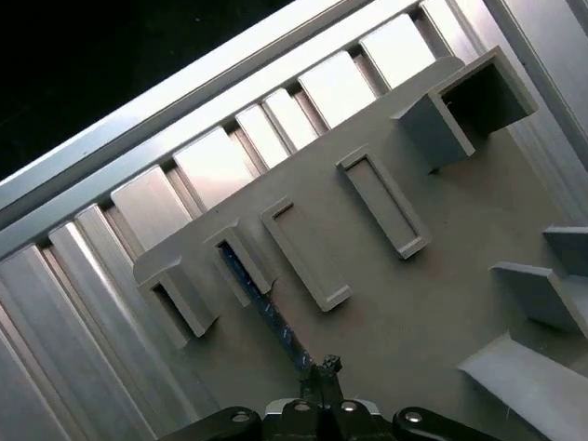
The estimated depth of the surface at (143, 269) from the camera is 0.19 m.
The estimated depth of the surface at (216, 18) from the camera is 1.00 m.
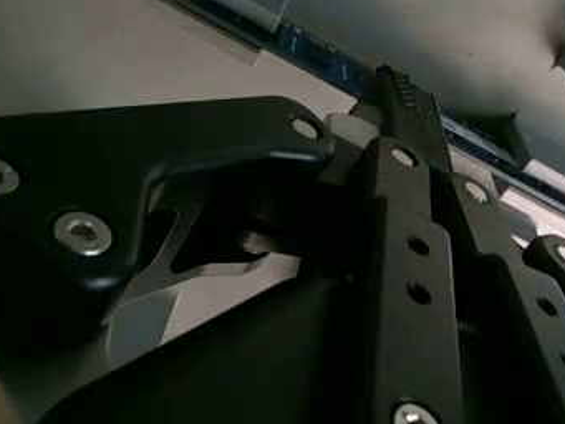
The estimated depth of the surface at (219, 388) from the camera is 0.07 m.
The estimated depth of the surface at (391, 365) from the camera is 0.07 m.
